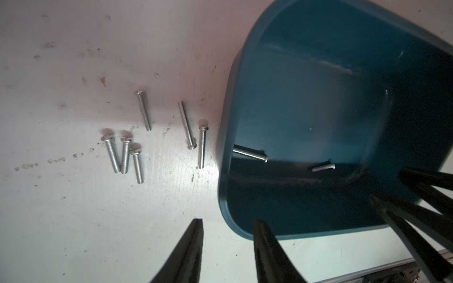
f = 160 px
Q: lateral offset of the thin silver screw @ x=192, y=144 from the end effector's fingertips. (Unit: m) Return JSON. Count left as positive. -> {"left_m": 0.034}
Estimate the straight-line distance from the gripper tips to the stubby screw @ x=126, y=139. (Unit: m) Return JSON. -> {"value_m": 0.108}
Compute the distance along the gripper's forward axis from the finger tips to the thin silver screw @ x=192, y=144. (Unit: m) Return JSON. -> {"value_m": 0.076}
